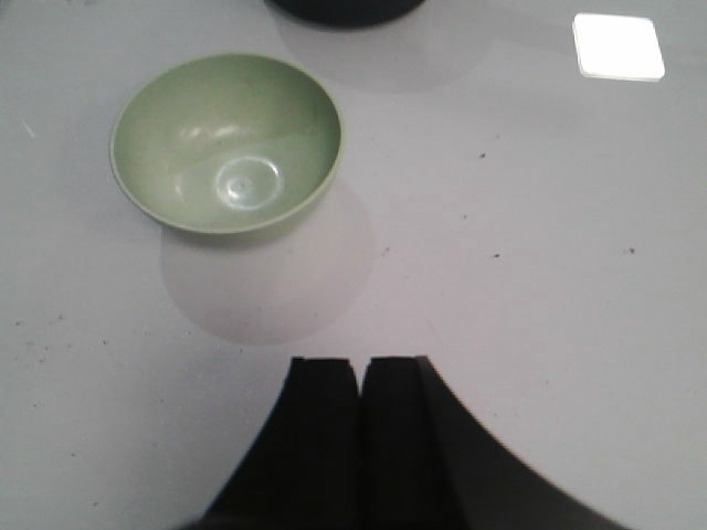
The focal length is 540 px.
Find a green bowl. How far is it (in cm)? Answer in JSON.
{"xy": [224, 148], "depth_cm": 39.0}
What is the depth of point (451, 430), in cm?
8.5
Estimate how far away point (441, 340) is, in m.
0.325
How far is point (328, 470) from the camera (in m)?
0.076
